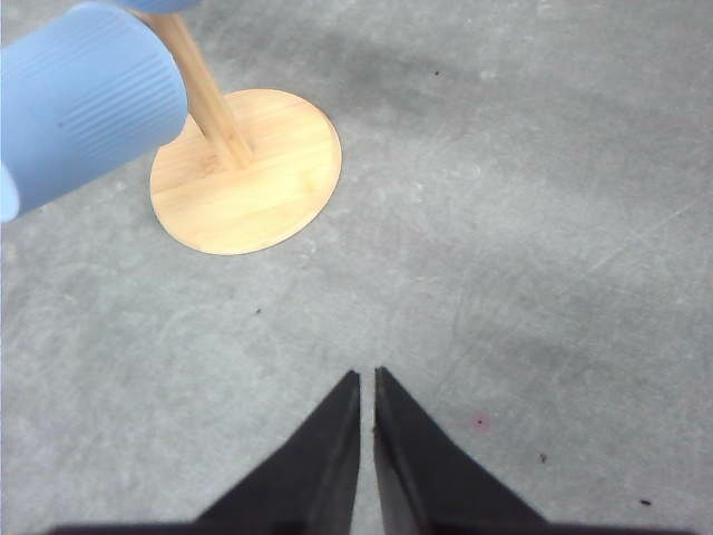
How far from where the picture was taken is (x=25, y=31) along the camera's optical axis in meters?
0.523

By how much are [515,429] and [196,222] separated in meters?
0.256

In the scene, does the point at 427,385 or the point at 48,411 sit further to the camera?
the point at 48,411

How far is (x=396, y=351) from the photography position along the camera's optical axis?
1.026 ft

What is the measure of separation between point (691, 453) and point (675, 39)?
30.7cm

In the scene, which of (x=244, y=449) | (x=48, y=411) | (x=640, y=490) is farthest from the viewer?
(x=48, y=411)

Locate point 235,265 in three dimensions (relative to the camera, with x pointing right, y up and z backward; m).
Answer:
(-0.093, 0.000, -0.358)

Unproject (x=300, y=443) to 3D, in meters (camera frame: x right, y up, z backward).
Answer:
(-0.012, -0.031, -0.089)

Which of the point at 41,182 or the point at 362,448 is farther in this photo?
the point at 362,448

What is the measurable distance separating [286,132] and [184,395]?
205 mm

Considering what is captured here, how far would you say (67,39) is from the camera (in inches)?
9.32

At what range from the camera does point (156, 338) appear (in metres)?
0.342

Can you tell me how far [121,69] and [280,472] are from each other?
0.760 feet

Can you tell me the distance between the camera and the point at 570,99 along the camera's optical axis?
0.378 m

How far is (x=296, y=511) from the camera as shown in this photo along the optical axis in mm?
69

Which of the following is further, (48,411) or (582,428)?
(48,411)

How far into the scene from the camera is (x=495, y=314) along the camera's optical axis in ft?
1.029

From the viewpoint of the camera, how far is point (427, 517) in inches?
2.68

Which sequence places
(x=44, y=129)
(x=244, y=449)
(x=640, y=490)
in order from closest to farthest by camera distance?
(x=44, y=129)
(x=640, y=490)
(x=244, y=449)

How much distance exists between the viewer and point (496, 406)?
0.290 meters

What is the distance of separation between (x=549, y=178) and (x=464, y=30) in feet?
0.538

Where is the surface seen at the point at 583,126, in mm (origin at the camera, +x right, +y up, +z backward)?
(157, 101, -366)

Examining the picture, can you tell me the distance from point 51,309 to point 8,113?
196mm
